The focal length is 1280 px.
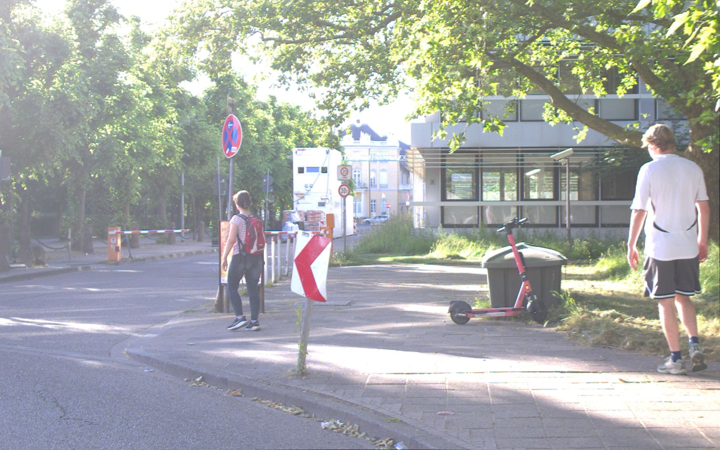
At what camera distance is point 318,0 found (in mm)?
25657

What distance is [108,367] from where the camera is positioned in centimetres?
1194

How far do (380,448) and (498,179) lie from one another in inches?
1504

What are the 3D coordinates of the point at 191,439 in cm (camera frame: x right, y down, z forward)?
(-108, 140, 829)

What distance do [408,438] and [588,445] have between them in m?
1.09

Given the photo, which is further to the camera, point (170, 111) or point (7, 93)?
point (170, 111)

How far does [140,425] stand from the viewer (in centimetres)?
886

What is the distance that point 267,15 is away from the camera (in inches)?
985

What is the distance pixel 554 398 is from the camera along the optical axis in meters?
9.03

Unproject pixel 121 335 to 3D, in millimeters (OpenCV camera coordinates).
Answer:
(-2813, 1358, 15302)

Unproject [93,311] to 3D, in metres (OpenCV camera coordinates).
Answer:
(-3.96, 1.35, 19.27)

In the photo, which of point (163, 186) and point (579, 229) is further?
point (163, 186)

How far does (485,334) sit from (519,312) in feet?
3.00

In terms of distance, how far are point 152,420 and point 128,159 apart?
37.0 m

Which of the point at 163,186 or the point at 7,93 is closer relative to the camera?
the point at 7,93

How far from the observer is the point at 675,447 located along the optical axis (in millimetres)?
7375

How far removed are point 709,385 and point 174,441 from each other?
13.1 ft

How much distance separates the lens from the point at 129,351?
13.4 metres

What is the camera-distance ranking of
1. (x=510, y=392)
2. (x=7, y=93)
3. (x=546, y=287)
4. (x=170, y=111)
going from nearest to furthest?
(x=510, y=392) → (x=546, y=287) → (x=7, y=93) → (x=170, y=111)

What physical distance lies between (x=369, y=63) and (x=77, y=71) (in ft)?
42.4

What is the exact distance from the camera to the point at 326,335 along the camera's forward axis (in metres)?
14.5

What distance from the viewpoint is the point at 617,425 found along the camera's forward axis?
804cm

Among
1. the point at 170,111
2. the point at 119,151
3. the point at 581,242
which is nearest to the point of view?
the point at 581,242
